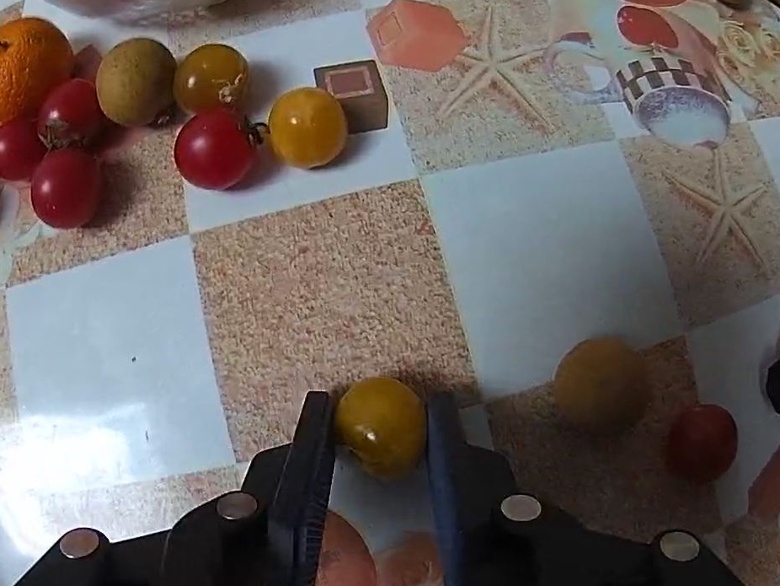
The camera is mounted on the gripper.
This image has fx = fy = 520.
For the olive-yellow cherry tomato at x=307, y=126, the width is 21 mm.
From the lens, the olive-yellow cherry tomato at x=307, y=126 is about 127 mm away.
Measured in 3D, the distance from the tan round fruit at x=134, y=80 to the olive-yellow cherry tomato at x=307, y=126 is 52 mm.
